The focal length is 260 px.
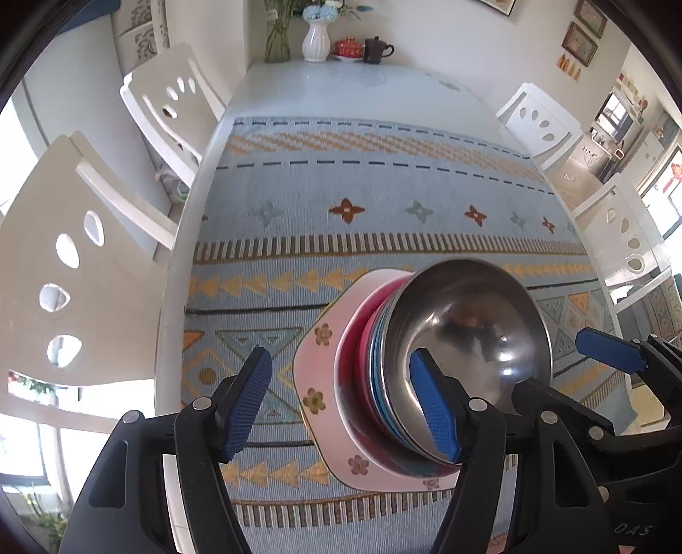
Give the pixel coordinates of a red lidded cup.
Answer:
[348,46]

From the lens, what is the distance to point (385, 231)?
0.30 m

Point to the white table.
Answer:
[341,85]

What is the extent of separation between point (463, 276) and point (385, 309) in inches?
2.18

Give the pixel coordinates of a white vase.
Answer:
(316, 41)

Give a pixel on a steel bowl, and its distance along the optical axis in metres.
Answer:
(469, 333), 0.156 metres

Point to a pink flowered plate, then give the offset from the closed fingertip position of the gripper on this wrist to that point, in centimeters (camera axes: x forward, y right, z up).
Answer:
[323, 370], offset (4.9, -1.0, -2.7)

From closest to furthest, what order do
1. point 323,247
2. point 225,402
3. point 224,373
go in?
1. point 225,402
2. point 224,373
3. point 323,247

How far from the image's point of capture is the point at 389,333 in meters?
0.12

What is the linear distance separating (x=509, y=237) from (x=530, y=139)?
28.18 inches

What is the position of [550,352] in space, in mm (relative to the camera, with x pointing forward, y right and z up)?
(120, 134, -43)

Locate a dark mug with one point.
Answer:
[375,50]

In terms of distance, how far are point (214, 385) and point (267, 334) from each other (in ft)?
0.23

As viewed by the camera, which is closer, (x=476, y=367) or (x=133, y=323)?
(x=476, y=367)

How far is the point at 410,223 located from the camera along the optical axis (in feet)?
1.04

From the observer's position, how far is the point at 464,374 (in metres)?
0.15

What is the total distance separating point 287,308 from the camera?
249 millimetres

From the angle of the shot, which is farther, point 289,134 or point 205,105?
point 205,105

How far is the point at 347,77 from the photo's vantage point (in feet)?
1.83

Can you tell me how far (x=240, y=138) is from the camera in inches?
14.52

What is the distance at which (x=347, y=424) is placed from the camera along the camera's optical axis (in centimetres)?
11.9

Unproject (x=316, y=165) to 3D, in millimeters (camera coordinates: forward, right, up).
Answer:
(349, -30, 168)

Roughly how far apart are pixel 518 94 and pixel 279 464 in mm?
1282
